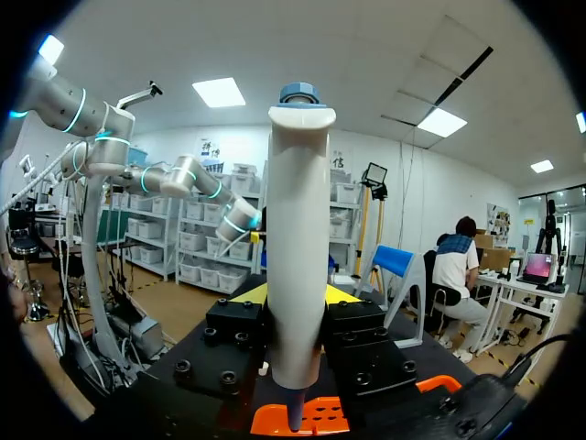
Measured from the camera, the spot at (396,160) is 2.77 meters away.
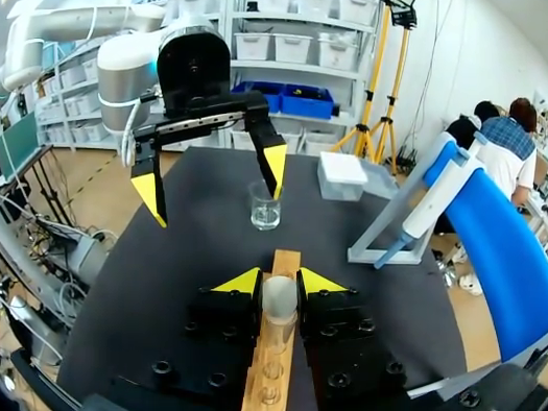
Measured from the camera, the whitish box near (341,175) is 0.50 meters away.
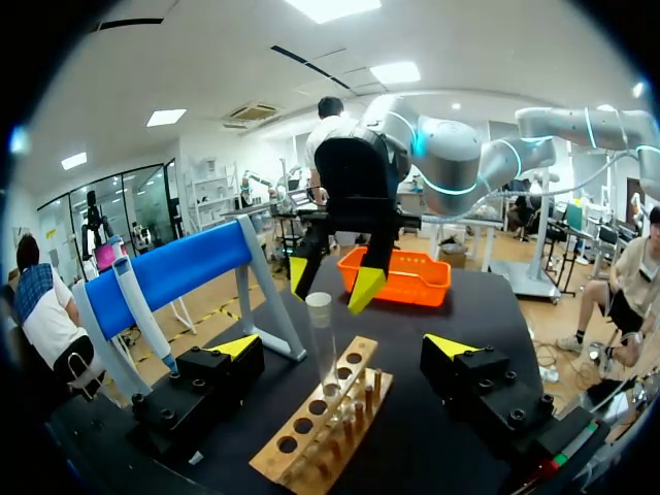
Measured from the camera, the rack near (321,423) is 0.18 meters away.
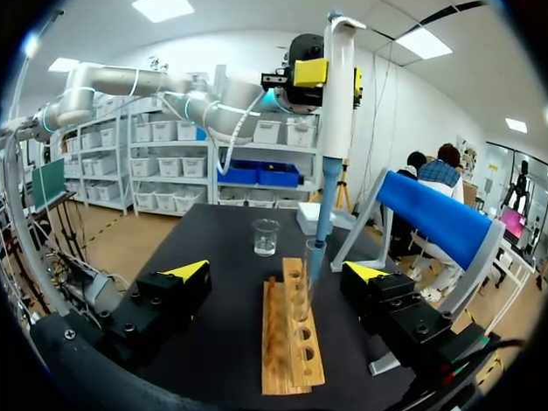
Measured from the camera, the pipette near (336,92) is 0.12 meters away.
